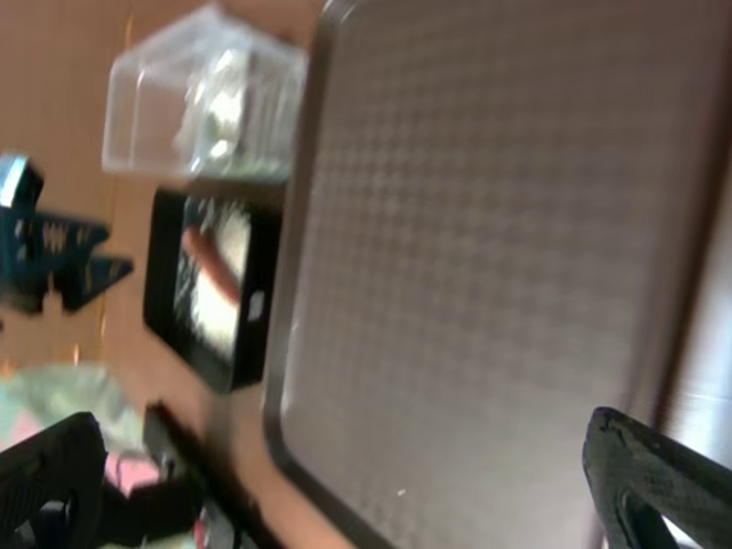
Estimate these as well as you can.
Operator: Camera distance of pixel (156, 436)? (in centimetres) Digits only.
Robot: 62.5
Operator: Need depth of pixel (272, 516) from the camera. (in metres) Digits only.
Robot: 0.459
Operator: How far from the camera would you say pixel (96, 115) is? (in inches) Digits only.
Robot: 34.2
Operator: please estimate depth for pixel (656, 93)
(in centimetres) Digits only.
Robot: 22.5
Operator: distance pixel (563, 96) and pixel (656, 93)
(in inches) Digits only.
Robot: 1.7
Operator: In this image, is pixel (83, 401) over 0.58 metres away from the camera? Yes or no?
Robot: yes
